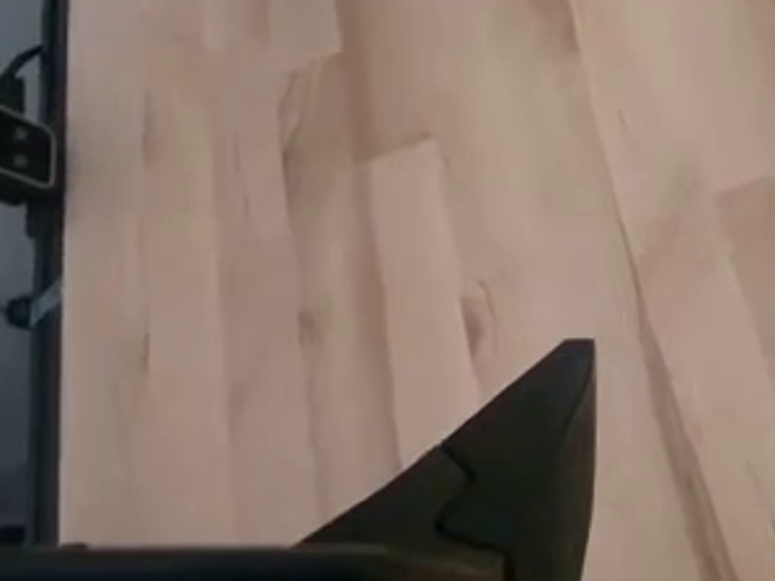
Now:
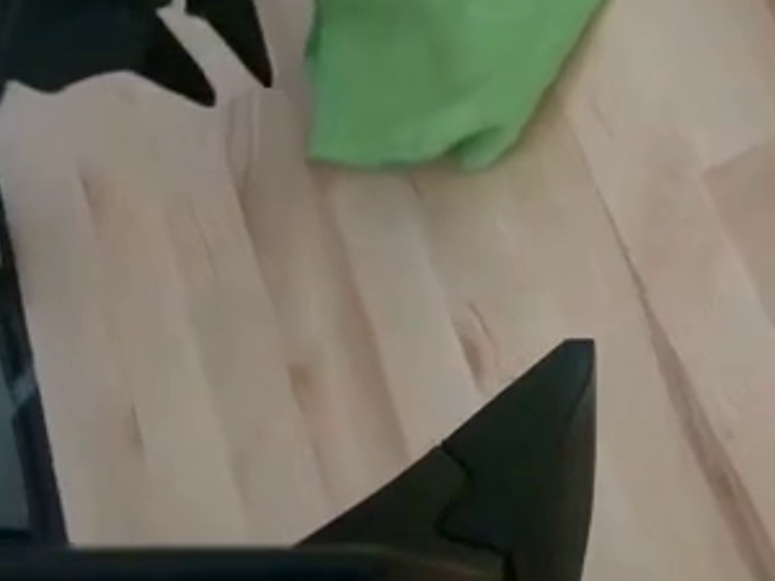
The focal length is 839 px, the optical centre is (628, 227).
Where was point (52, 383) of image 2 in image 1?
[76, 299]
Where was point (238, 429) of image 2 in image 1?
[241, 366]
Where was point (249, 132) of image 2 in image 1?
[304, 99]
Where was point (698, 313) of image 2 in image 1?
[688, 319]
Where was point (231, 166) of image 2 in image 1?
[281, 127]
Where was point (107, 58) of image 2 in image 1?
moved
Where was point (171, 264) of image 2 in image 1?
[209, 207]
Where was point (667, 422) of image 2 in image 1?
[643, 415]
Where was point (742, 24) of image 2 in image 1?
[769, 68]
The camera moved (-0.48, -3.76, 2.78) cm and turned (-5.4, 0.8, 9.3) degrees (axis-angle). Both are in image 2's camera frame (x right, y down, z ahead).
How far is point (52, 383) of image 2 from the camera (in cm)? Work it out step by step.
In image 1: (76, 299)
Lens distortion: small
With the camera's turn undone = (76, 299) rotated by (5.4, -0.8, -9.3) degrees = (77, 310)
Parallax in y = 310 - 383 = -73 px
Pixels from centre = 310 - 227 = 83 px
Depth = (focal length * move down - pixels from centre * move ahead) / parallax = (839 * (-3.76) - 83 * 2.78) / (-73) = (-3154.64 - 230.74) / (-73) = -3385.38 / (-73) = 46.4 cm
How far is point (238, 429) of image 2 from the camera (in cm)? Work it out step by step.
In image 1: (241, 366)
Lens distortion: small
With the camera's turn undone = (241, 366) rotated by (5.4, -0.8, -9.3) degrees = (254, 348)
Parallax in y = 348 - 429 = -81 px
Pixels from centre = 348 - 227 = 121 px
Depth = (focal length * move down - pixels from centre * move ahead) / parallax = (839 * (-3.76) - 121 * 2.78) / (-81) = (-3154.64 - 336.38) / (-81) = -3491.02 / (-81) = 43.1 cm
